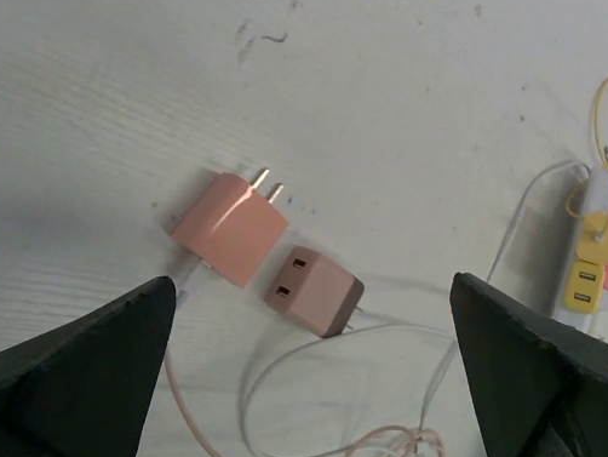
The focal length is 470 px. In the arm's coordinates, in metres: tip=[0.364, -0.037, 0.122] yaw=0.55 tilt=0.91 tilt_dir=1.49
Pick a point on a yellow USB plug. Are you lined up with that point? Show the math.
Yellow USB plug: pixel (583, 293)
Going straight down, the gripper lands at: (197, 228)
Gap right in the picture ≈ 0.304 m
Gap up in the picture ≈ -0.087 m
Picture right, in the arm's axes = (cos(yaw), sin(yaw)) = (cos(0.55), sin(0.55)) = (0.853, 0.523)
Picture up, in the arm's axes = (-sin(yaw), cos(yaw)) = (-0.523, 0.853)
Move = gap right · picture right + gap up · picture up = 0.304 · (0.853, 0.523) + (-0.087) · (-0.523, 0.853) = (0.305, 0.085) m
New position = tip + move = (0.364, -0.037) + (0.305, 0.085) = (0.669, 0.048) m
Distance to move = √(0.305² + 0.085²) = 0.317 m
Lined up (within 0.02 m)? 0.317 ≥ 0.02, so no
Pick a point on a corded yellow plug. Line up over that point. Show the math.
Corded yellow plug: pixel (596, 246)
Going straight down, the gripper lands at: (197, 228)
Gap right in the picture ≈ 0.323 m
Gap up in the picture ≈ -0.049 m
Picture right, in the arm's axes = (cos(yaw), sin(yaw)) = (cos(0.55), sin(0.55)) = (0.853, 0.523)
Picture up, in the arm's axes = (-sin(yaw), cos(yaw)) = (-0.523, 0.853)
Move = gap right · picture right + gap up · picture up = 0.323 · (0.853, 0.523) + (-0.049) · (-0.523, 0.853) = (0.301, 0.127) m
New position = tip + move = (0.364, -0.037) + (0.301, 0.127) = (0.665, 0.090) m
Distance to move = √(0.301² + 0.127²) = 0.327 m
Already lined up (within 0.02 m)? 0.327 ≥ 0.02, so no
